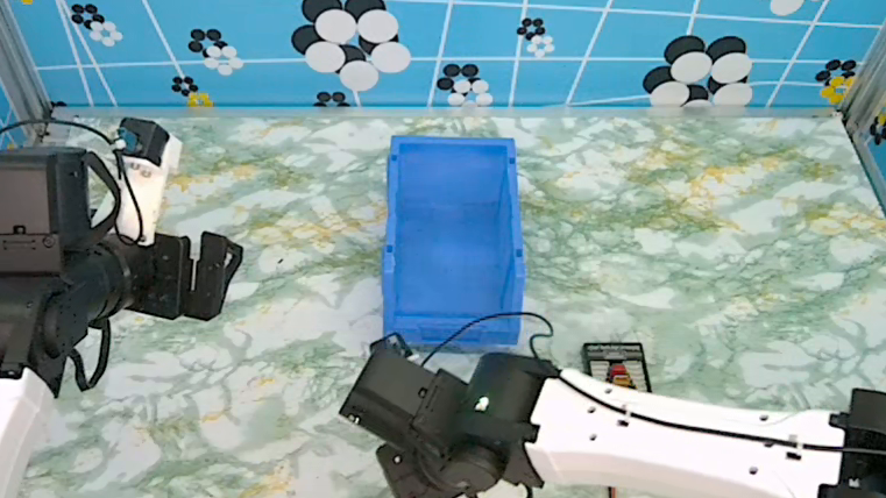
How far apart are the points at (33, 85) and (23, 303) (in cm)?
81.0
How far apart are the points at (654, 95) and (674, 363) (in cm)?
43.3
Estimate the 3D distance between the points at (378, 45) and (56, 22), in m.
0.434
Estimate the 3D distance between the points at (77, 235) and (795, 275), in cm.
85.5
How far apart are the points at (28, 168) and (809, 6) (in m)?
1.001
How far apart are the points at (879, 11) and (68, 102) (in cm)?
113.2
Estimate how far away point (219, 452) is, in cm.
91.5
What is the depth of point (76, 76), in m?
1.221
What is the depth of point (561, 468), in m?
0.548
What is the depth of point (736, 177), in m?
1.152
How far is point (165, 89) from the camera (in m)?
1.240
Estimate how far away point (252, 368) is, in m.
0.979
